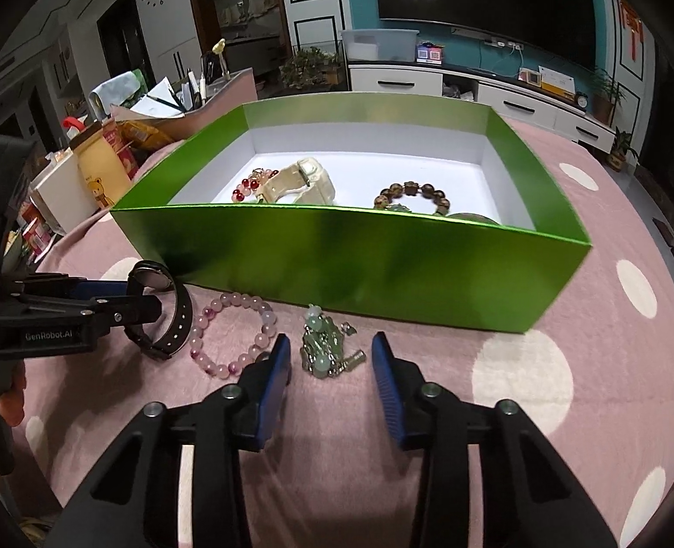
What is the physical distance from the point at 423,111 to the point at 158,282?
28.2 cm

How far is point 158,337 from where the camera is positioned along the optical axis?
0.495ft

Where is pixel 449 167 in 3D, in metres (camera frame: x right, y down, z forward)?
(0.117, -0.110, 0.246)

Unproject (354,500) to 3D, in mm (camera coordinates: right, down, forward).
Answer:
(8, 101, 88)

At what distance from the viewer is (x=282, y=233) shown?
0.112m

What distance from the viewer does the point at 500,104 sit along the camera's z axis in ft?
4.006

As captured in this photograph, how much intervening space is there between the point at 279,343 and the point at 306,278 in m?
0.036

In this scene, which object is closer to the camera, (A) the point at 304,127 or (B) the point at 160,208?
(B) the point at 160,208

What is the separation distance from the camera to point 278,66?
288.6cm

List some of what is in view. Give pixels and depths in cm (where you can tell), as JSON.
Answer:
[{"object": "white TV cabinet", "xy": [487, 94], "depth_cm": 121.1}, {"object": "pink bead bracelet", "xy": [235, 334]}, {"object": "green box", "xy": [378, 260], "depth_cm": 11.1}, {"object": "black watch", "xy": [165, 312], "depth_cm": 16.5}, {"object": "green jade charm", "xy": [326, 347], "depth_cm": 12.9}]

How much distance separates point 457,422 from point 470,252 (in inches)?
2.45

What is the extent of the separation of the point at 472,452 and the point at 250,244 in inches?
5.83

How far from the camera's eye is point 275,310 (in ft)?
0.521

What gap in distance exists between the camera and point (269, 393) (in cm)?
8.3

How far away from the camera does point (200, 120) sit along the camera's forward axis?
35.8cm

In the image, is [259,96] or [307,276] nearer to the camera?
[307,276]

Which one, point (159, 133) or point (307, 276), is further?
point (159, 133)

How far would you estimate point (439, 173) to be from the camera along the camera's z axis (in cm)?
23.9
